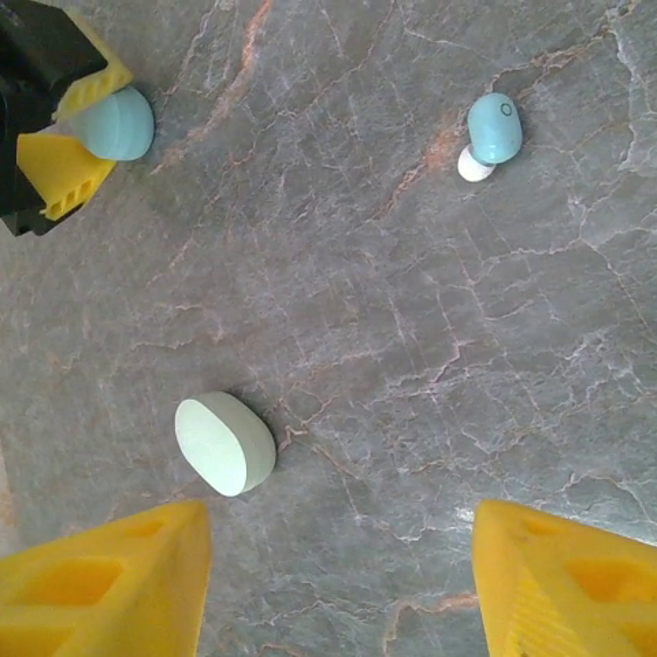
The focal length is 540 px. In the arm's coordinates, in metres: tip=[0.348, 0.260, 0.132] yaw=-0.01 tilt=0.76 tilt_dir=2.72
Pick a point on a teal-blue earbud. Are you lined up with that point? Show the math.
Teal-blue earbud: pixel (493, 130)
Where the gripper would land if it went straight down: (566, 385)
Offset right in the image ~ -0.023 m
Offset up in the image ~ 0.082 m
Image right, in the arm's axes = (cos(yaw), sin(yaw)) = (cos(-0.01), sin(-0.01)) = (1.000, -0.010)
Image up, in the arm's axes = (-sin(yaw), cos(yaw)) = (0.010, 1.000)
Move = offset right * image right + offset up * image up = -0.023 * (1.000, -0.010) + 0.082 * (0.010, 1.000) = (-0.022, 0.082) m
New position = tip + move = (0.348, 0.260) + (-0.022, 0.082) = (0.326, 0.342) m
Distance to move = sqrt((-0.022)**2 + 0.082**2) = 0.085 m
Lined up (within 0.02 m)? 0.085 >= 0.02, so no
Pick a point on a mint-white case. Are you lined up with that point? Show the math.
Mint-white case: pixel (225, 442)
Where the gripper would land if it went straight down: (566, 385)
Offset right in the image ~ -0.149 m
Offset up in the image ~ -0.051 m
Image right, in the arm's axes = (cos(yaw), sin(yaw)) = (cos(-0.01), sin(-0.01)) = (1.000, -0.010)
Image up, in the arm's axes = (-sin(yaw), cos(yaw)) = (0.010, 1.000)
Move = offset right * image right + offset up * image up = -0.149 * (1.000, -0.010) + (-0.051) * (0.010, 1.000) = (-0.150, -0.050) m
New position = tip + move = (0.348, 0.260) + (-0.150, -0.050) = (0.198, 0.210) m
Distance to move = sqrt((-0.150)**2 + (-0.050)**2) = 0.158 m
Lined up (within 0.02 m)? 0.158 >= 0.02, so no
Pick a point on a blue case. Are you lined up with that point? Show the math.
Blue case: pixel (122, 122)
Where the gripper would land if it went straight down: (566, 385)
Offset right in the image ~ -0.228 m
Offset up in the image ~ 0.109 m
Image right, in the arm's axes = (cos(yaw), sin(yaw)) = (cos(-0.01), sin(-0.01)) = (1.000, -0.010)
Image up, in the arm's axes = (-sin(yaw), cos(yaw)) = (0.010, 1.000)
Move = offset right * image right + offset up * image up = -0.228 * (1.000, -0.010) + 0.109 * (0.010, 1.000) = (-0.227, 0.111) m
New position = tip + move = (0.348, 0.260) + (-0.227, 0.111) = (0.121, 0.371) m
Distance to move = sqrt((-0.227)**2 + 0.111**2) = 0.253 m
Lined up (within 0.02 m)? 0.253 >= 0.02, so no
